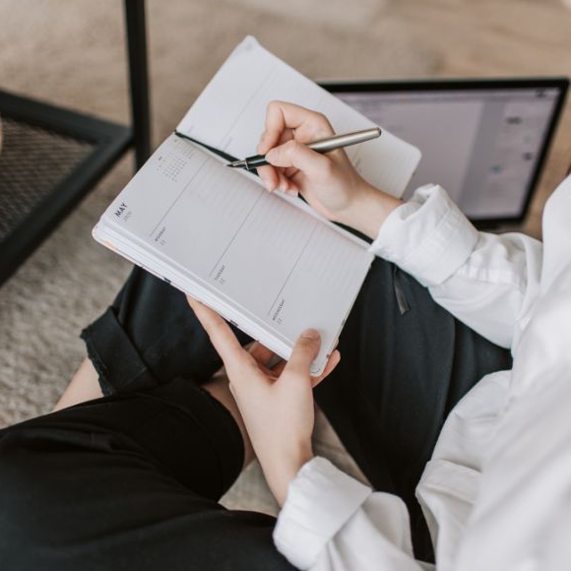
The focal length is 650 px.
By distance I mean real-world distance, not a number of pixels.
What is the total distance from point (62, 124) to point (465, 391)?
0.80 meters

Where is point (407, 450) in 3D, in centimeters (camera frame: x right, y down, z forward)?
(11, 15, 57)

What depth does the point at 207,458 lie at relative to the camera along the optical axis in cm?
54

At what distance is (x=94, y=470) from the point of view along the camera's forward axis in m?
0.42

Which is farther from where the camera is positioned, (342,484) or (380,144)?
(380,144)

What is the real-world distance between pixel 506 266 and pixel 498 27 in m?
1.18

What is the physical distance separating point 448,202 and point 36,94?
914mm

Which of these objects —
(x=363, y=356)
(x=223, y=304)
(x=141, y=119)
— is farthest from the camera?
(x=141, y=119)

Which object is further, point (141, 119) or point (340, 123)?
point (141, 119)

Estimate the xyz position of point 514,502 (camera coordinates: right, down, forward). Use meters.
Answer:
(0.12, 0.11, 0.33)

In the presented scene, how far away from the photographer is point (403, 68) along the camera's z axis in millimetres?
1383

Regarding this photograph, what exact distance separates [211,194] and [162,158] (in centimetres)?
5

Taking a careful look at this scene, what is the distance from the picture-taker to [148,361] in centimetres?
58

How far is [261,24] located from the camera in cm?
144

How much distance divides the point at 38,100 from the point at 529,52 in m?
1.06

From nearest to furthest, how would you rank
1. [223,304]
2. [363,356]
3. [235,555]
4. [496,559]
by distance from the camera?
[496,559], [235,555], [223,304], [363,356]

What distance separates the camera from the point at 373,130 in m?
0.55

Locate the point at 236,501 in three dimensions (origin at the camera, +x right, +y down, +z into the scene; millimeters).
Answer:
(-58, 259, 777)

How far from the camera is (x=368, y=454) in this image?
0.61 m

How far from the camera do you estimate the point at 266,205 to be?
1.86ft

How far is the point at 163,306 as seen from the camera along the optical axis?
0.59 m

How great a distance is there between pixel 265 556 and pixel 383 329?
0.79 ft

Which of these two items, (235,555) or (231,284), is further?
(231,284)
